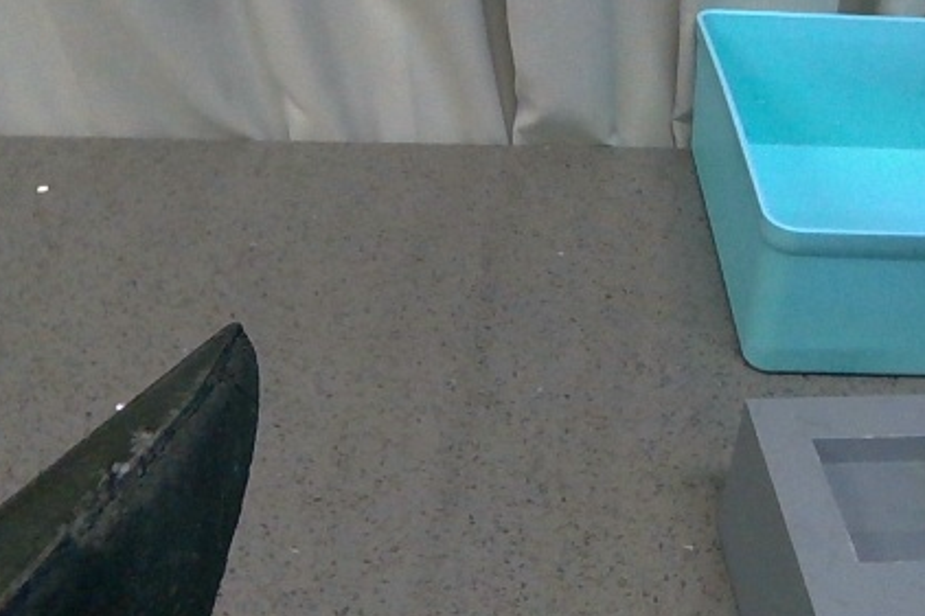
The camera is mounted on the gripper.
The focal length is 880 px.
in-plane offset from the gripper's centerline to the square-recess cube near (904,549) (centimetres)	right: 12.2; down: 19.7
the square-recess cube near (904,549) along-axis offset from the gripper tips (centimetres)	12.2
